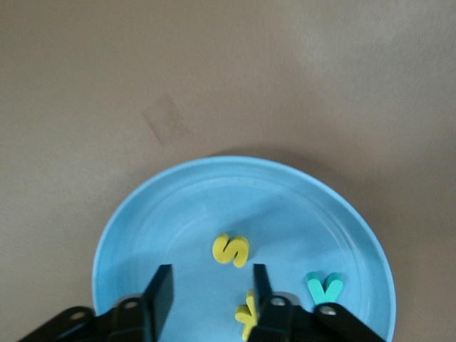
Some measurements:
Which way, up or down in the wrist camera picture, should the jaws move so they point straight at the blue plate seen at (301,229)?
Up

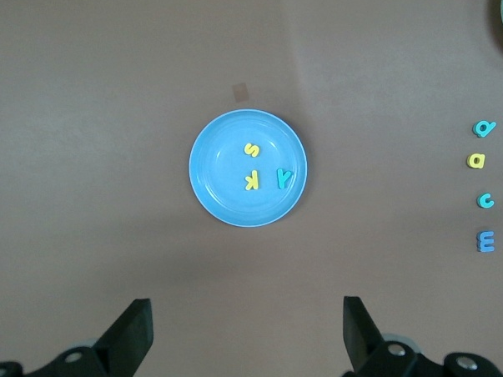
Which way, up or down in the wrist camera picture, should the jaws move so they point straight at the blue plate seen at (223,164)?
Up

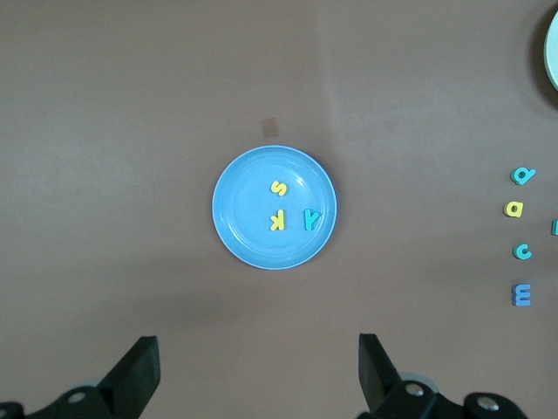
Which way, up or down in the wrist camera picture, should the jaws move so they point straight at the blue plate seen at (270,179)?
Up

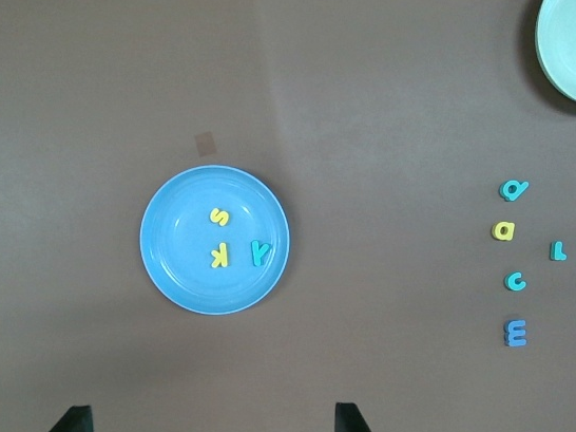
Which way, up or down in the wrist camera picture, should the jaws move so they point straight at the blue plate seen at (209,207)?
Up

